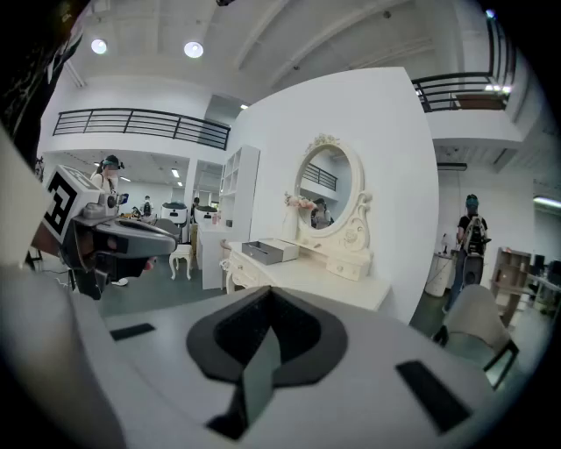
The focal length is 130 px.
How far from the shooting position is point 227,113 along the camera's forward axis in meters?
3.37

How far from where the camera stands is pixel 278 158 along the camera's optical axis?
1.25m

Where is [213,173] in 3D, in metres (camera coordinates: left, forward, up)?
(2.024, 3.905, 1.697)

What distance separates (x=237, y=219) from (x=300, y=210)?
91.2 centimetres

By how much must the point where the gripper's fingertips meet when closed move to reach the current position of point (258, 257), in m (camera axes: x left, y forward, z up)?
(0.086, 0.574, -0.115)

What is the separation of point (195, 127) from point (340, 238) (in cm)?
455.3

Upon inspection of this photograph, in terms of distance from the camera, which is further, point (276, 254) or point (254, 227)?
point (254, 227)

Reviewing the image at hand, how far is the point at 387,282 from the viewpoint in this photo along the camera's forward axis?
1.583 feet

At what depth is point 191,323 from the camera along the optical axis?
0.05 m

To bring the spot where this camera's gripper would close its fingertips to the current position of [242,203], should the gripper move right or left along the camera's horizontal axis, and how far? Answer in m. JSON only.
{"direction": "left", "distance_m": 0.414}

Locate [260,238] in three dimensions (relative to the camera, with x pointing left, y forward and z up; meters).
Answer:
(0.172, 1.492, -0.145)

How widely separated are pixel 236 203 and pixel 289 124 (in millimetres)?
1067

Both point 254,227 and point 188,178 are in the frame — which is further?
point 188,178

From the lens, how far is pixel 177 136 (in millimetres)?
2746

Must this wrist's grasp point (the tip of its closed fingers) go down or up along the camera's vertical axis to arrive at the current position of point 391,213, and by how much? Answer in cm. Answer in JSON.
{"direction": "up", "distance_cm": 10.8}

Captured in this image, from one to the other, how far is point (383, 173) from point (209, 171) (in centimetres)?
446.3

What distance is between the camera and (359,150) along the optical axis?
0.60 metres

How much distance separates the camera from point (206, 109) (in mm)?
2968

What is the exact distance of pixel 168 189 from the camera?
407.3cm

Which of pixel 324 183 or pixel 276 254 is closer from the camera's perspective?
pixel 276 254

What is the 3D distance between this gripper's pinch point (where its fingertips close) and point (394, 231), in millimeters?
669

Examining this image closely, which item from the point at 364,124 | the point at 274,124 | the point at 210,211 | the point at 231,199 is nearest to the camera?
the point at 364,124

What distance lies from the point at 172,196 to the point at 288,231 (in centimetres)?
524.4

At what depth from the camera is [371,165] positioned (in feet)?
1.85

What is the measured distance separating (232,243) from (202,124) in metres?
4.10

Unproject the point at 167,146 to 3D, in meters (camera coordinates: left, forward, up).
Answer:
(2.864, 2.614, 2.110)

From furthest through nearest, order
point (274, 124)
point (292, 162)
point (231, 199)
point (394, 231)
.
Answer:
point (231, 199)
point (274, 124)
point (292, 162)
point (394, 231)
